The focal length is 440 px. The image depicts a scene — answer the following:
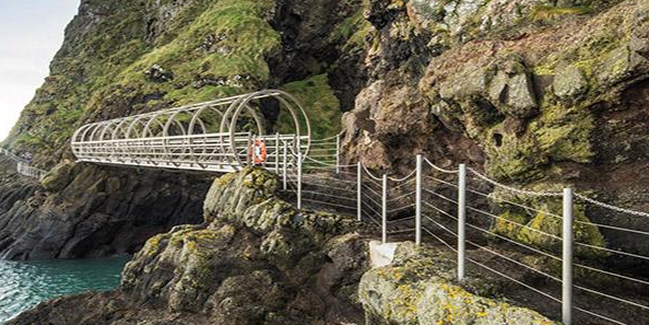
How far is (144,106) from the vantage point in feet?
121

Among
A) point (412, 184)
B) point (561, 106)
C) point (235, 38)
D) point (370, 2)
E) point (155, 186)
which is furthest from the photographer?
point (235, 38)

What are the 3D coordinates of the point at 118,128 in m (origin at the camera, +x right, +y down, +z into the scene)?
(-14.00, -2.33, 30.00)

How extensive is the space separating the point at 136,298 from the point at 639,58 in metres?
13.4

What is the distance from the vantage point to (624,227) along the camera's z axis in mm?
8221

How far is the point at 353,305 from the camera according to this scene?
9888 millimetres

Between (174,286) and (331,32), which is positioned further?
(331,32)

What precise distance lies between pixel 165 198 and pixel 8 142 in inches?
2586

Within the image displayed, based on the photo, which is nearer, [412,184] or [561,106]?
[561,106]

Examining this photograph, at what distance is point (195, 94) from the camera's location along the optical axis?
1367 inches

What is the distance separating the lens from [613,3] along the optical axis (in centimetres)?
967

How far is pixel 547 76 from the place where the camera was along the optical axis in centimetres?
947

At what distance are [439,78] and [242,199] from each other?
6.77 metres

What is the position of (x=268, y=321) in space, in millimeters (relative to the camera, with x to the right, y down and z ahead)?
(-1300, 3605, 10204)

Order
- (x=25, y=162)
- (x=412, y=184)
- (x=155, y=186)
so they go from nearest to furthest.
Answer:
(x=412, y=184), (x=155, y=186), (x=25, y=162)

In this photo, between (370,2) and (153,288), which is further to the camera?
(370,2)

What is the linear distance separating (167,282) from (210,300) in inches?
78.6

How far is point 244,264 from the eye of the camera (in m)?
11.6

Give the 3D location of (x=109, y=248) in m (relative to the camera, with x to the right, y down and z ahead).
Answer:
(-13.70, 5.46, 28.29)

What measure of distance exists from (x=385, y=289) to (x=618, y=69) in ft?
19.2

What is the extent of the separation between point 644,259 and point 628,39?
3.99 meters

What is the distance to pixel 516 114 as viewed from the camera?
387 inches

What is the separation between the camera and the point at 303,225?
1189cm
